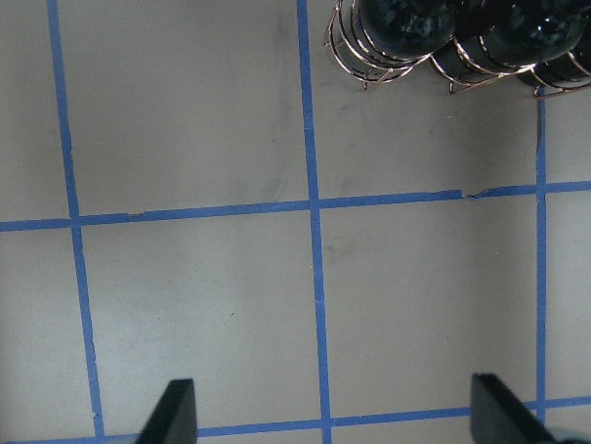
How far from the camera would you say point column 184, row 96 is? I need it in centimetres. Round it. Roughly 45 centimetres.
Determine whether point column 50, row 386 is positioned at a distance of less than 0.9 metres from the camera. yes
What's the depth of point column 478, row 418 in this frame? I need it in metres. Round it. 0.14 metres from the camera.
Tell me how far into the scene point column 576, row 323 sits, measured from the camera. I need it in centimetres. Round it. About 48 centimetres from the camera.
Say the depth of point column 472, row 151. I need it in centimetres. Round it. That's 46 centimetres.
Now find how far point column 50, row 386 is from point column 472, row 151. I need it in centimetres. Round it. 50 centimetres
